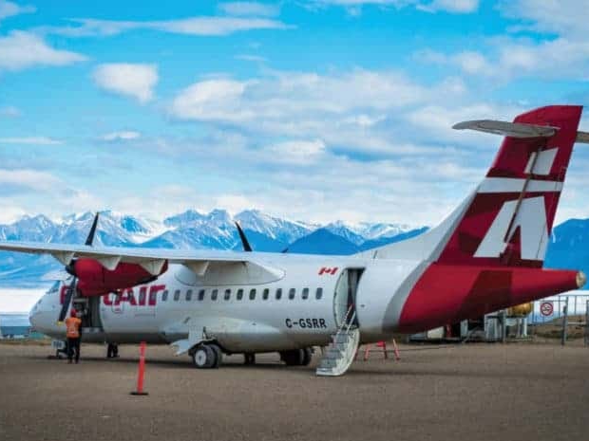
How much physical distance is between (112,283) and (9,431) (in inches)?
586

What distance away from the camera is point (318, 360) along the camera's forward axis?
33.1 m

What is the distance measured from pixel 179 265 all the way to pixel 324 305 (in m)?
5.80

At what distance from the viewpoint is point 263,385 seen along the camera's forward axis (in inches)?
907

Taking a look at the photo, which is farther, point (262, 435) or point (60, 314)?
point (60, 314)

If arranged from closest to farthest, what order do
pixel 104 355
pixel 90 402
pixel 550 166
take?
pixel 90 402, pixel 550 166, pixel 104 355

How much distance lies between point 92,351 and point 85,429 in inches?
998

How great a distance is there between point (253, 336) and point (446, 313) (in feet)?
19.2

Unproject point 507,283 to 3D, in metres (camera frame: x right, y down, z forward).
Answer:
(4.65, 1.37, 23.15)

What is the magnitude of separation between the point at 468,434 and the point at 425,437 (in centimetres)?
68

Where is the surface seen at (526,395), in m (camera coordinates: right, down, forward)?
(4.49, 3.38, 20.52)

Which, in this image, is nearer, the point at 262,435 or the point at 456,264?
the point at 262,435

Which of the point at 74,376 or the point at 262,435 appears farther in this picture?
the point at 74,376

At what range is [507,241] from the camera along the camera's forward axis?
77.5 ft

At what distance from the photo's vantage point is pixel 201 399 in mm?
19796

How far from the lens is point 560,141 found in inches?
898

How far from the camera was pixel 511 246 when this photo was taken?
2355cm

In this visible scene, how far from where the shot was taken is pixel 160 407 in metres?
18.4

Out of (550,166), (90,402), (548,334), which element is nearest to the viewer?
(90,402)

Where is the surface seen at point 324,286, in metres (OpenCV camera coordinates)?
(0.74, 1.65, 26.32)

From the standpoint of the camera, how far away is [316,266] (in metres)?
27.1

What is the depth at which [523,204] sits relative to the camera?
23406mm

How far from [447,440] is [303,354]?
15.9 metres
